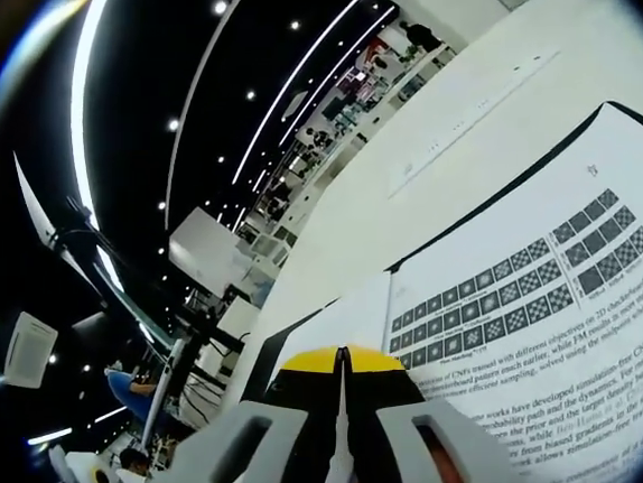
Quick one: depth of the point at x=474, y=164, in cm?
15.9 cm

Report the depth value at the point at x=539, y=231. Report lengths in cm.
7.0 cm

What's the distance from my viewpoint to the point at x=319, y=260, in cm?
39.2 cm

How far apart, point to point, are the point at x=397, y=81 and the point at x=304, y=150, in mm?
2740 mm

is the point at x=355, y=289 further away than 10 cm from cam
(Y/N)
Y

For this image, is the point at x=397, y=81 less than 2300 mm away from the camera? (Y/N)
N

